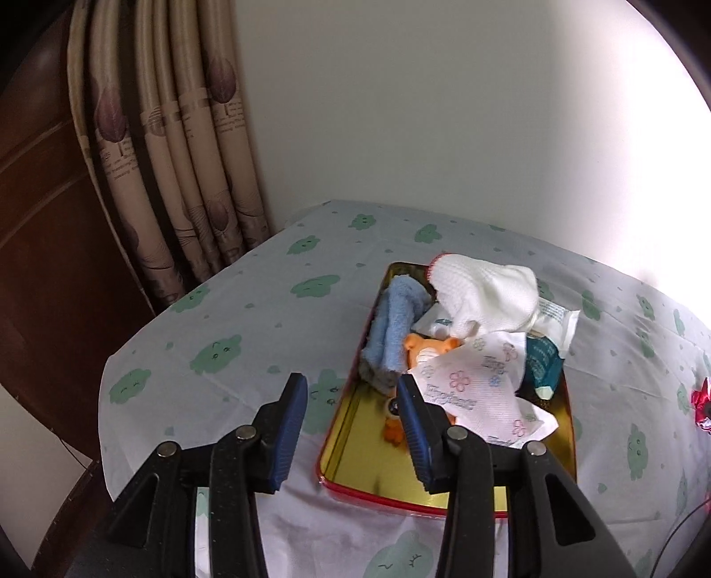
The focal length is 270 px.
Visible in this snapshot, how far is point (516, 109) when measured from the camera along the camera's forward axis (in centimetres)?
30.0

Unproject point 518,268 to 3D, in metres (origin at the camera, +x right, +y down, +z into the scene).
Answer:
(0.136, -0.031, 0.189)

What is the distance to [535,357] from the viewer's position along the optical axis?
0.542ft

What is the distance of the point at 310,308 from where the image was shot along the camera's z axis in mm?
323

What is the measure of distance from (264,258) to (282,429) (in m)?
0.381

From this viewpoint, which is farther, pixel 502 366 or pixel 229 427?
pixel 229 427

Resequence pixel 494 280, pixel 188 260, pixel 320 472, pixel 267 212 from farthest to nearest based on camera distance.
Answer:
pixel 267 212
pixel 188 260
pixel 494 280
pixel 320 472

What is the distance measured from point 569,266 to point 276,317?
0.480 m

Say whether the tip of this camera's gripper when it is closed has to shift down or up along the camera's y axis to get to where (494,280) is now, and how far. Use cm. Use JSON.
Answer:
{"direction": "up", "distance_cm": 5.5}

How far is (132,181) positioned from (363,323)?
1.886 ft

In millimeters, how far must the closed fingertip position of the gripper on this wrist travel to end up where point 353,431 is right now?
95

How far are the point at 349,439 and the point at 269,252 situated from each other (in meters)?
0.333

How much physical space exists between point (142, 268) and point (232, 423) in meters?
0.541

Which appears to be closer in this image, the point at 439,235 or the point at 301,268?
the point at 301,268

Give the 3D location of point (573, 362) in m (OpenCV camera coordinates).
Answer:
(0.257, 0.064, 0.232)

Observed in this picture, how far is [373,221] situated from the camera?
49.8 centimetres

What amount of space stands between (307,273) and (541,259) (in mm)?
386

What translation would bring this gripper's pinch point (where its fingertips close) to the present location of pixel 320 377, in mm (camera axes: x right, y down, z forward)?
(-27, 30, 114)

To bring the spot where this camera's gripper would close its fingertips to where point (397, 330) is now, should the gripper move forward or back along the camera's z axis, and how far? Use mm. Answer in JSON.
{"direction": "forward", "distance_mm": 85}

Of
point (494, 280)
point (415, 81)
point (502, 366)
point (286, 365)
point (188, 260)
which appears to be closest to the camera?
point (502, 366)

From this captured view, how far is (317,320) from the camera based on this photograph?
30.6 cm

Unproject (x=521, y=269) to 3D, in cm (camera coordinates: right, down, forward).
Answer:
(13.9, -3.1, 18.9)

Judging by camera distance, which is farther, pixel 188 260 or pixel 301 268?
pixel 188 260

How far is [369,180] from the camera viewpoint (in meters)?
0.544

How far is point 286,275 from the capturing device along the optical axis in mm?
378

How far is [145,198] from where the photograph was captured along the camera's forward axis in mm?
451

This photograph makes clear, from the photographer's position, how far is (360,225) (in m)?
0.489
